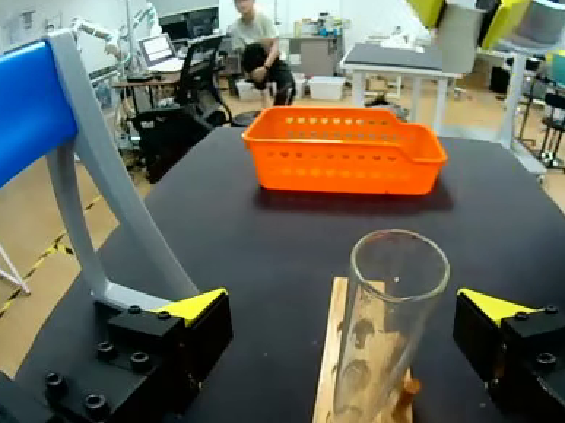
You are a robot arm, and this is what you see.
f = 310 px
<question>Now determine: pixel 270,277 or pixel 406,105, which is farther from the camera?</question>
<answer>As for pixel 270,277 and pixel 406,105, the farther away is pixel 406,105.</answer>
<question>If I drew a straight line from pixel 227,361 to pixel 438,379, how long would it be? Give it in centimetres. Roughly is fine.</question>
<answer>The 3D distance between pixel 227,361 and pixel 438,379 comes to 18 cm.</answer>
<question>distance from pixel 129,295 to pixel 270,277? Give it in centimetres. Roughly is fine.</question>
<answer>Pixel 129,295 and pixel 270,277 sit about 16 cm from each other.</answer>
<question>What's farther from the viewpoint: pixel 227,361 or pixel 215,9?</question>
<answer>Checking pixel 227,361 against pixel 215,9, the farther from the camera turns out to be pixel 215,9.</answer>
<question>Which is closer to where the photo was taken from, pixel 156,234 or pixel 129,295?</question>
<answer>Of pixel 156,234 and pixel 129,295, the one in front from the camera's view is pixel 156,234.</answer>
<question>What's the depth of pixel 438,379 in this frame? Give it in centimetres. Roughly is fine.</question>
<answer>Pixel 438,379 is at a depth of 21 cm.</answer>
